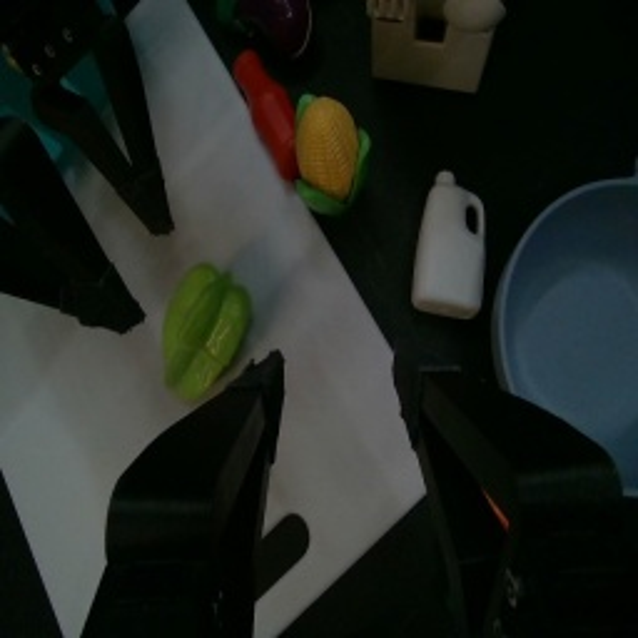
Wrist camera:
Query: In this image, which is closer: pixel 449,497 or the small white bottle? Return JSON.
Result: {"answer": "pixel 449,497"}
